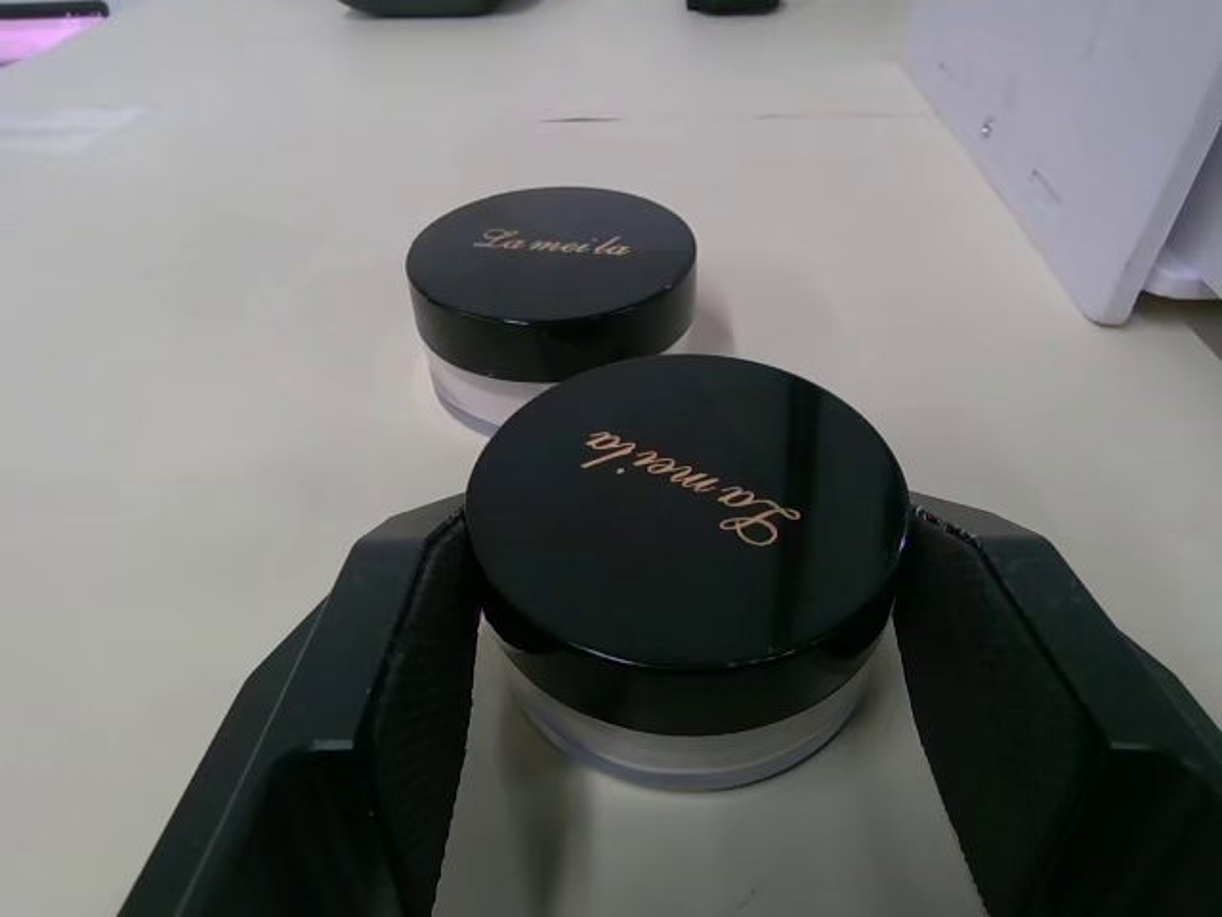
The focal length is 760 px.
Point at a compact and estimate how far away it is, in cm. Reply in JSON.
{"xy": [690, 520], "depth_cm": 8.3}
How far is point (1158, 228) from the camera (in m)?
0.14
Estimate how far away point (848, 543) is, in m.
0.08
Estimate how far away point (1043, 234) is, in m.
0.18
